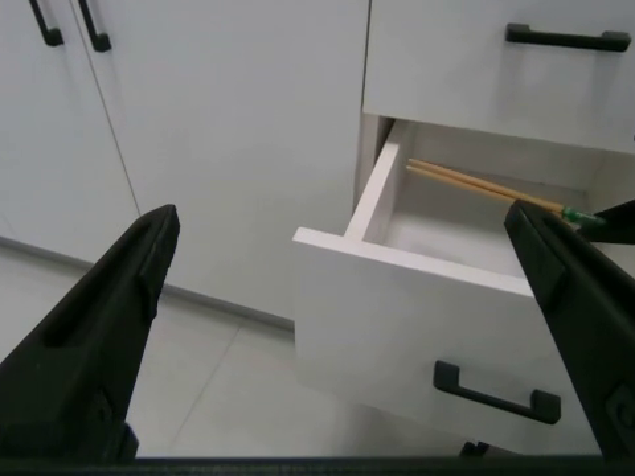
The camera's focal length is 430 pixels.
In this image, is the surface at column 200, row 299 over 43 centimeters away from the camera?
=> Yes
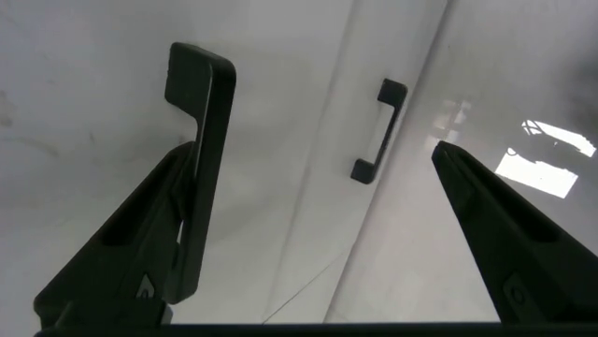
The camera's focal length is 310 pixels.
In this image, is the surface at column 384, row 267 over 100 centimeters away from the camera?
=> No
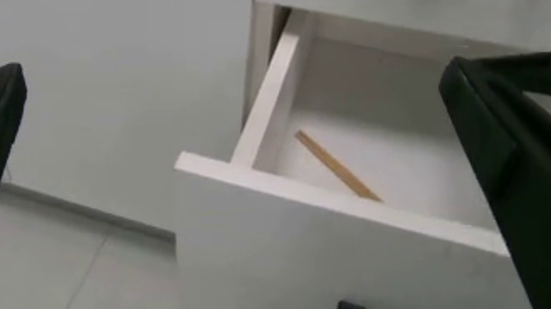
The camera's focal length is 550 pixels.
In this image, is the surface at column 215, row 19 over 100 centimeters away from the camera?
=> No
